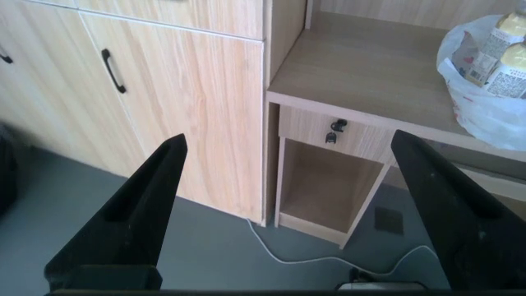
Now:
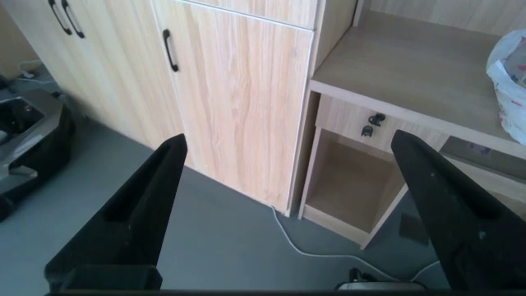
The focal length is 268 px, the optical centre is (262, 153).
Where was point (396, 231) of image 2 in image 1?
[371, 226]
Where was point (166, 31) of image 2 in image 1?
[105, 51]
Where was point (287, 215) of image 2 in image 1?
[263, 225]
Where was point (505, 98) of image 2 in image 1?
[457, 93]
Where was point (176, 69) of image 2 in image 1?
[123, 90]
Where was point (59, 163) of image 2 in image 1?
[4, 202]
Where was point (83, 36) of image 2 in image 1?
[11, 61]
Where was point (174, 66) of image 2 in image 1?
[120, 87]
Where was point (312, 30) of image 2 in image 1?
[262, 40]
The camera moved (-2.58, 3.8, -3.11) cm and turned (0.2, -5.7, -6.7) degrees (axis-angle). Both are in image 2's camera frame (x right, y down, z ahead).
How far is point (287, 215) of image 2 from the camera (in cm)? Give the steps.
In image 1: (263, 225)
Lens distortion: small
With the camera's turn undone = (263, 225) rotated by (-0.2, 5.7, 6.7) degrees = (281, 227)
Disparity in y = 227 - 215 = 12 px
Pixels from centre = 227 - 153 = 74 px
Depth = (focal length * move down - pixels from centre * move ahead) / disparity = (268 * 3.8 - 74 * (-3.11)) / 12 = (1018.4 - (-230.14)) / 12 = 1248.54 / 12 = 104.0 cm
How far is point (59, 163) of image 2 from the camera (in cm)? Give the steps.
In image 1: (4, 202)
Lens distortion: small
With the camera's turn undone = (4, 202) rotated by (-0.2, 5.7, 6.7) degrees = (47, 172)
Disparity in x = 47 - 59 = -12 px
Pixels from centre = 47 - 262 = -215 px
Depth = (focal length * move right - pixels from centre * move ahead) / disparity = (268 * (-2.58) - (-215) * (-3.11)) / (-12) = (-691.44 - 668.65) / (-12) = -1360.09 / (-12) = 113.3 cm
